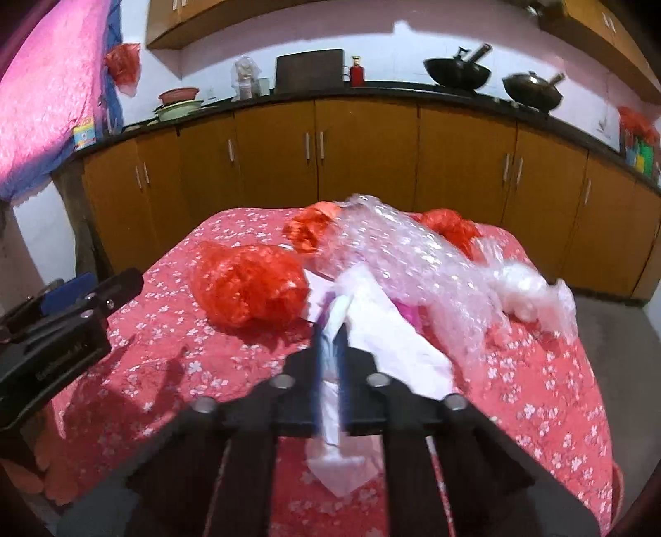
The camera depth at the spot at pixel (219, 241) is 35.3 cm.
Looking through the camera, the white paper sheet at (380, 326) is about 12.8 cm away.
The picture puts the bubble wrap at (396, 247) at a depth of 17.4 cm.
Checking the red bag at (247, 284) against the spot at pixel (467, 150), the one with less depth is the red bag at (247, 284).
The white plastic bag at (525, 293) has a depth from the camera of 18.1 cm.
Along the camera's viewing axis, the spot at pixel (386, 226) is 18.3 cm out.
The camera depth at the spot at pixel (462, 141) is 72.4 cm.
